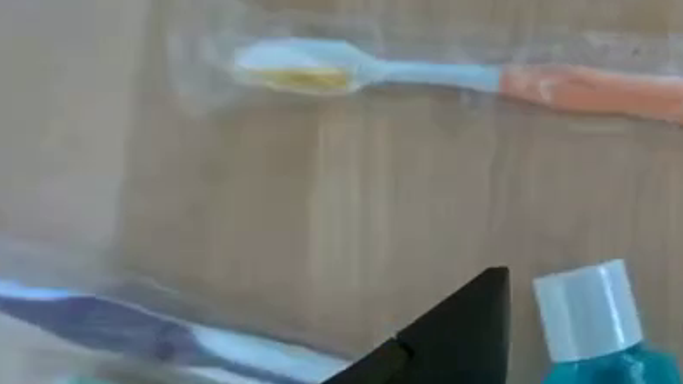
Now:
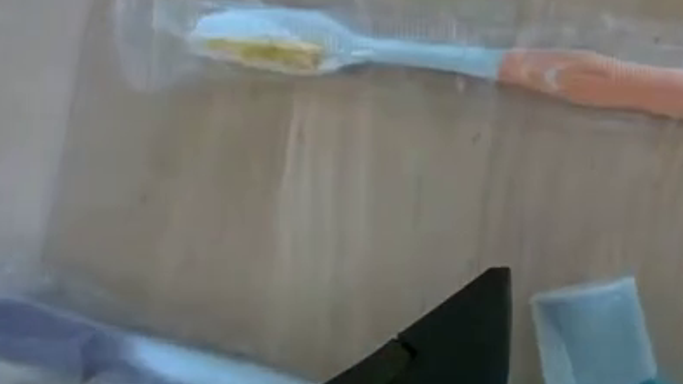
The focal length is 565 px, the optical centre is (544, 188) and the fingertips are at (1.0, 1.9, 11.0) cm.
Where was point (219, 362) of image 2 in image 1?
[274, 346]
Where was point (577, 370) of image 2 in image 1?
[577, 339]
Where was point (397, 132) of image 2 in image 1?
[411, 142]
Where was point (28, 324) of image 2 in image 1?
[105, 316]
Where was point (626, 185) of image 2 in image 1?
[613, 179]
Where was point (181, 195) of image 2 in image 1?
[228, 204]
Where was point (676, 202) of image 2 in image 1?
[659, 193]
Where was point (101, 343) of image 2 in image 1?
[171, 331]
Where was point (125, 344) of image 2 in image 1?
[191, 333]
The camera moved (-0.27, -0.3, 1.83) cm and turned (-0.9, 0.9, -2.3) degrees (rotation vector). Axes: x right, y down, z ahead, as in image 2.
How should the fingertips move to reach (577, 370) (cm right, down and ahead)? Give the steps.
Same point in image 1: (577, 339)
Lens distortion: small
With the camera's turn undone = (577, 339) rotated by (0.9, -0.9, 2.3) degrees = (562, 330)
Disparity in y = 330 − 370 = -40 px
Pixels from centre = 330 − 188 = 142 px
Depth = (focal length × move down − pixels from centre × move ahead) ÷ disparity = (565 × (-0.3) − 142 × 1.83) ÷ (-40) = (-169.5 − 259.86) ÷ (-40) = -429.36 ÷ (-40) = 10.7 cm
Right of the camera = (x − centre x) × depth ÷ focal length = (577 − 544) × 10.7 ÷ 565 = 0.6 cm
Down from the camera = (y − centre y) × depth ÷ focal length = (370 − 188) × 10.7 ÷ 565 = 3.4 cm
Offset = (right, down, depth) − fingertips = (0.6, 3.4, 10.7) − (1.0, 1.9, 11.0) = (-0.4, 1.5, -0.3) cm
Between the fingers? maybe
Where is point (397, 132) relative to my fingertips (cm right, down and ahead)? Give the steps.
Same point in image 1: (411, 142)
Lens distortion: small
With the camera's turn undone = (411, 142) rotated by (0.9, -0.9, 2.3) degrees = (404, 127)
Disparity in x = 404 − 397 = 7 px, too small to triangulate
Depth ≈ 12.7 cm
Right of the camera = (x − centre x) × depth ÷ focal length = (397 − 544) × 12.7 ÷ 565 = -3.3 cm
Down from the camera = (y − centre y) × depth ÷ focal length = (132 − 188) × 12.7 ÷ 565 = -1.3 cm
Offset = (right, down, depth) − fingertips = (-3.3, -1.3, 12.7) − (1.0, 1.9, 11.0) = (-4.3, -3.2, 1.7) cm
Between the fingers? no
